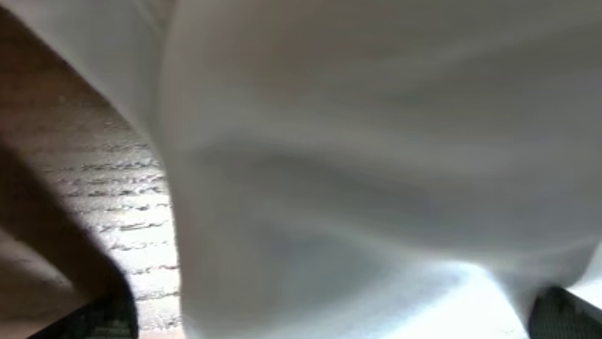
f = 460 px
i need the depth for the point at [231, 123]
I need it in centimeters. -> Roughly 7.2 centimeters from the viewpoint.
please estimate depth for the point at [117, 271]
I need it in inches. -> Looks like 3.8 inches.
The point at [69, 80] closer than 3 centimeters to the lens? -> nope
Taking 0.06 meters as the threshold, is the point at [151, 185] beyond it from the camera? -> yep
